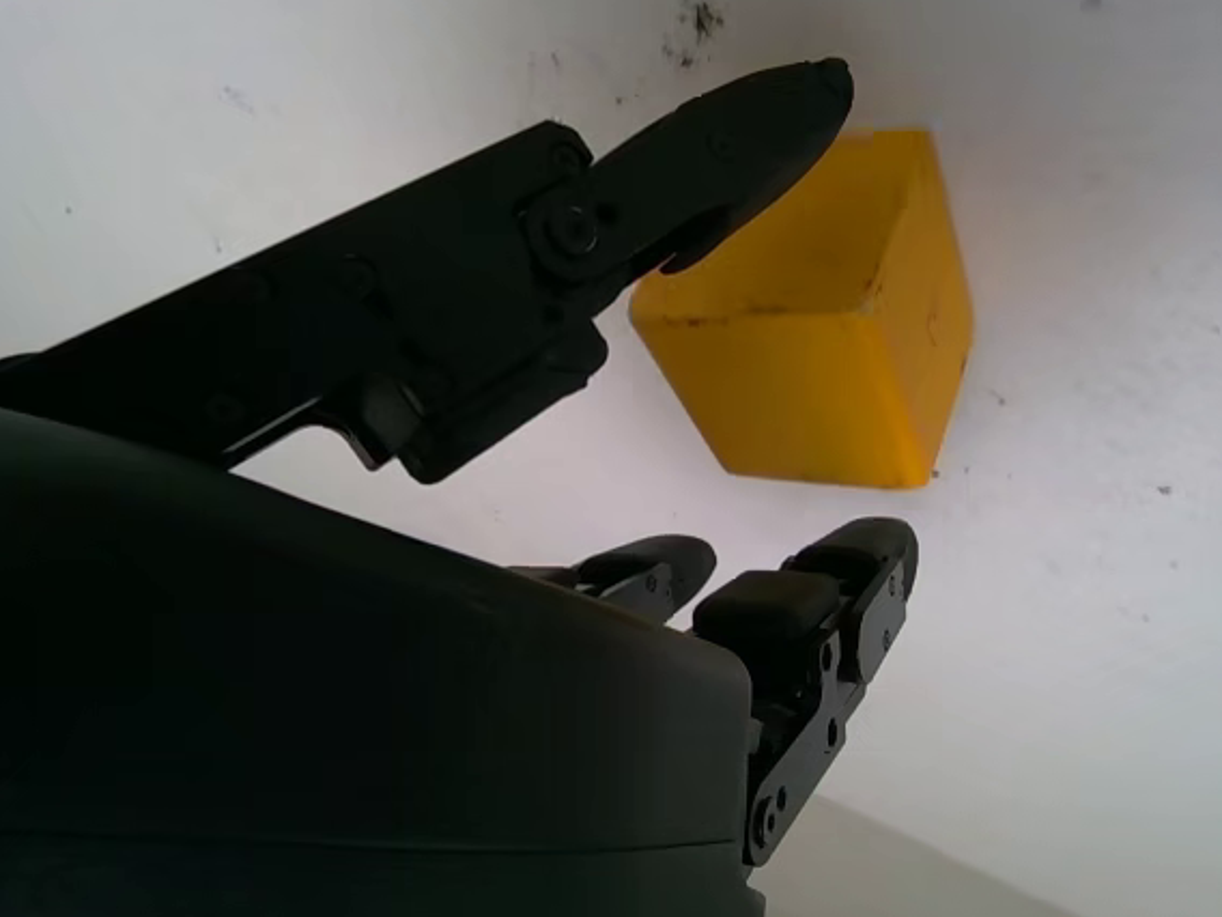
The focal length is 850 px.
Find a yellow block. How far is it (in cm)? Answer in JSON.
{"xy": [816, 345], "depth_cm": 14.2}
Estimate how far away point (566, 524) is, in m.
0.382
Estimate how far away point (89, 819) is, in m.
0.048
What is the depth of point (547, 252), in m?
0.088
